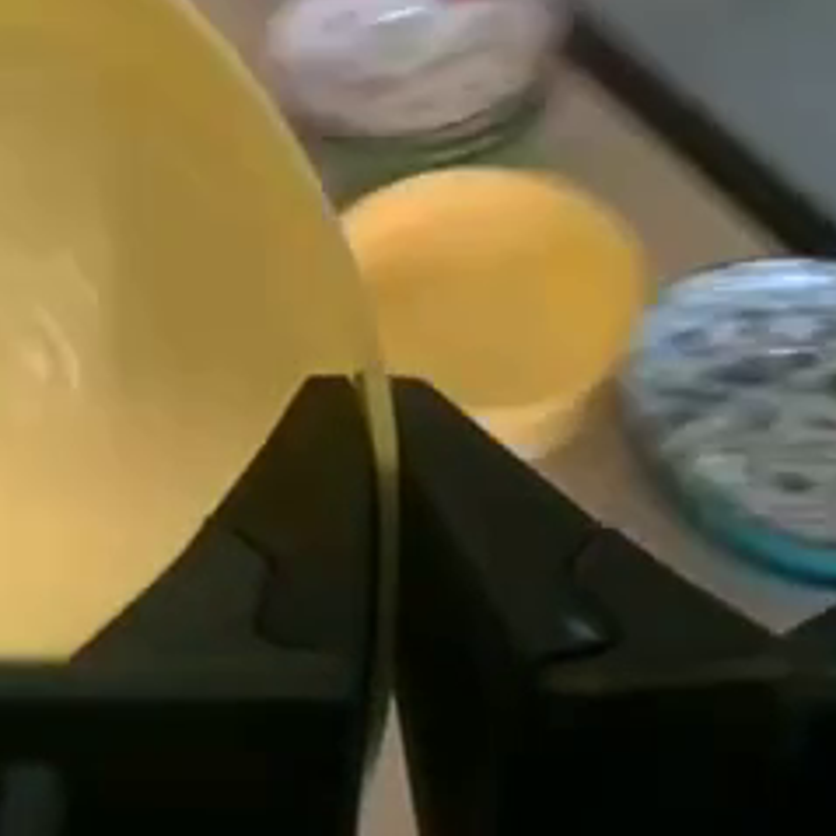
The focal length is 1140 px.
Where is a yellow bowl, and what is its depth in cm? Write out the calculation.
Pixel: (501, 264)
Edges: (361, 201), (615, 363)
Size in pixels = sqrt((615 - 361)^2 + (363 - 201)^2) = 301 px
Actual size ≈ 10.9 cm
Depth = focal length * actual size / size in pixels = 1140 * 10.9 / 301 = 41.3 cm
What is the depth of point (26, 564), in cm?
14.7
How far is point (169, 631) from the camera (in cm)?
6.0
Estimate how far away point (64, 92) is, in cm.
13.8
